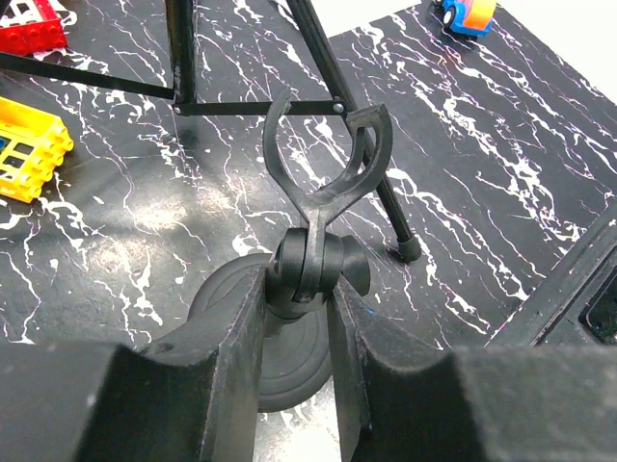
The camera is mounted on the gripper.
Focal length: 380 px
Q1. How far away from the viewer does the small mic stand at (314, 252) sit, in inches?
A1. Approx. 4.8 in

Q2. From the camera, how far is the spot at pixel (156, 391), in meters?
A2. Approx. 0.043 m

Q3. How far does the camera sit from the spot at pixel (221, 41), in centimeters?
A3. Approx. 41.3 cm

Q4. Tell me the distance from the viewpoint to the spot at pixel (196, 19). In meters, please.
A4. Approx. 0.419 m

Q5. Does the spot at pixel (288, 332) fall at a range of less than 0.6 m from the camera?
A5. Yes

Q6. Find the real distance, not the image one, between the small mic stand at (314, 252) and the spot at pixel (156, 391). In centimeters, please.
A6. Approx. 8.2 cm

